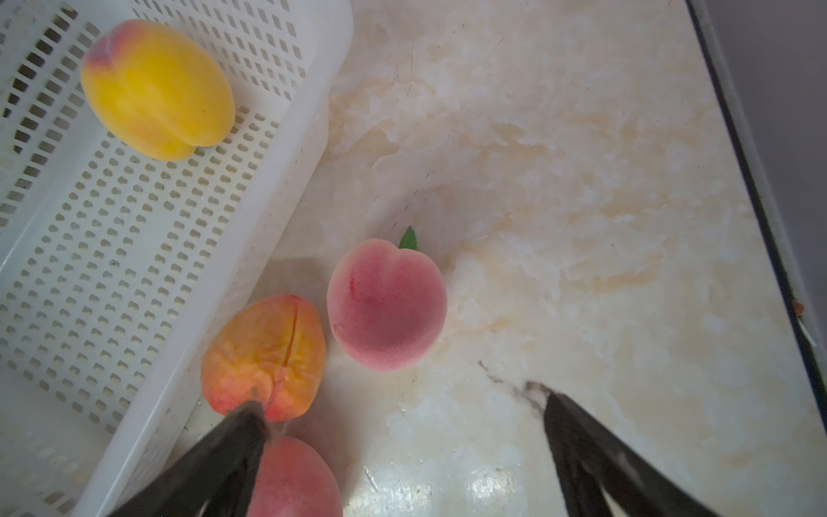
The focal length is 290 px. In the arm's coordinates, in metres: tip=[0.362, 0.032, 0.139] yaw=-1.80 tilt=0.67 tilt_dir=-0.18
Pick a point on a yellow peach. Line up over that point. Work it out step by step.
Yellow peach: at (156, 87)
Where the gripper would land: (411, 370)
Offset right in the image ≈ -0.158 m
Offset up in the image ≈ 0.159 m
Image right, in the arm's axes = (cos(yaw), sin(yaw)) = (cos(-1.80), sin(-1.80)) = (-0.227, -0.974)
Image up, in the arm's axes = (-sin(yaw), cos(yaw)) = (0.974, -0.227)
Move = offset right * image right + offset up * image up = -0.158 * (-0.227, -0.974) + 0.159 * (0.974, -0.227) = (0.191, 0.118) m
Target = tip + move = (0.362, 0.032) + (0.191, 0.118) = (0.553, 0.150) m
Length of the move = sqrt(0.191^2 + 0.118^2) = 0.225 m
Lined up to begin with (within 0.02 m)? 0.225 >= 0.02, so no
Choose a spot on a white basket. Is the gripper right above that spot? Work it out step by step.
White basket: at (139, 243)
Where the gripper would land: (411, 370)
Offset right in the image ≈ -0.219 m
Offset up in the image ≈ 0.081 m
Image right, in the arm's axes = (cos(yaw), sin(yaw)) = (cos(-1.80), sin(-1.80)) = (-0.227, -0.974)
Image up, in the arm's axes = (-sin(yaw), cos(yaw)) = (0.974, -0.227)
Move = offset right * image right + offset up * image up = -0.219 * (-0.227, -0.974) + 0.081 * (0.974, -0.227) = (0.129, 0.195) m
Target = tip + move = (0.362, 0.032) + (0.129, 0.195) = (0.491, 0.227) m
Length of the move = sqrt(0.129^2 + 0.195^2) = 0.234 m
Lined up (within 0.02 m)? 0.234 >= 0.02, so no
